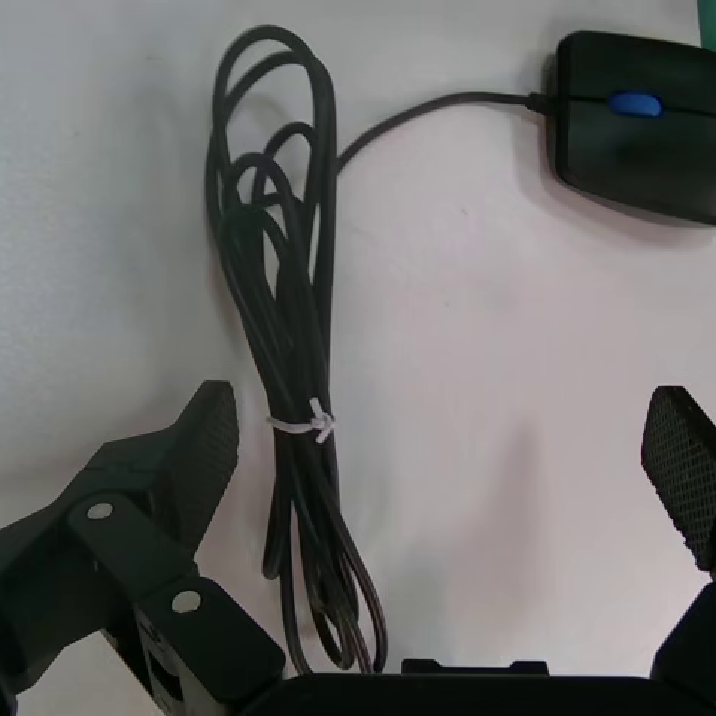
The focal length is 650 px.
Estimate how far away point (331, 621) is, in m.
0.181
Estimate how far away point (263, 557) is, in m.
0.180
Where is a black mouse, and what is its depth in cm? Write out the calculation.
Location: (667, 145)
Opposite edges: (646, 210), (681, 45)
Apparent size = sqrt((681 - 646)^2 + (210 - 45)^2) = 169 px
Real size: about 5.9 cm
Distance from the camera = focal length * real size / apparent size = 650 * 5.9 / 169 = 22.7 cm
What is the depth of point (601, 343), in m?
0.238
